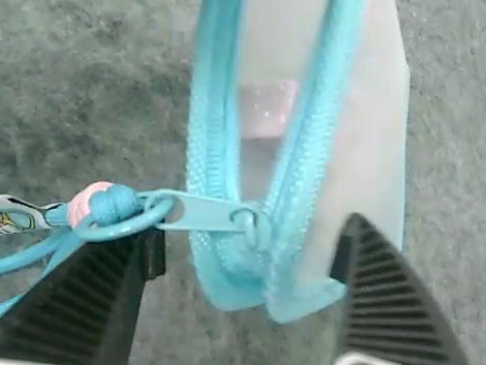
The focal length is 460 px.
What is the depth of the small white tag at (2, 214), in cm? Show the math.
True size ≈ 1.6 cm
Edge pixels: (2, 194), (2, 234)
Size in pixels = 234 - 194 = 40 px
Distance from the camera = focal length × true size / size in pixels = 460 × 1.6 / 40 = 18.4 cm
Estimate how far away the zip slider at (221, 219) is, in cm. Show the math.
True size ≈ 2.9 cm
Edge pixels: (145, 204), (271, 229)
Size in pixels = √((271 - 145)² + (229 - 204)²) = 128 px
Distance from the camera = focal length × true size / size in pixels = 460 × 2.9 / 128 = 10.4 cm
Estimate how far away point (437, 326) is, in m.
0.087
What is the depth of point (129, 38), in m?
0.235
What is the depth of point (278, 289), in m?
0.111
